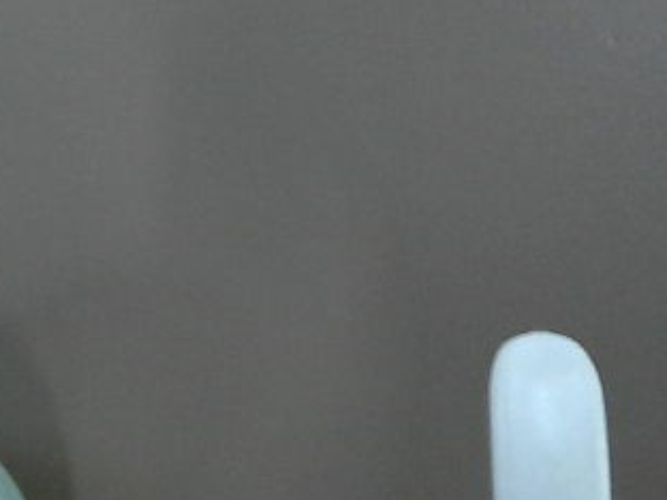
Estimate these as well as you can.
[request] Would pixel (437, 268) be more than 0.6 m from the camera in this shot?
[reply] No.
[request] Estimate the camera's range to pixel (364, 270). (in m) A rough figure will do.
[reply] 0.30
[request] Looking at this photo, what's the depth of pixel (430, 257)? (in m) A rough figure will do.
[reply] 0.29
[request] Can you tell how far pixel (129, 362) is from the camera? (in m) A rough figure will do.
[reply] 0.32
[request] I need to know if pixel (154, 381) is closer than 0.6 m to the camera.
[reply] Yes.
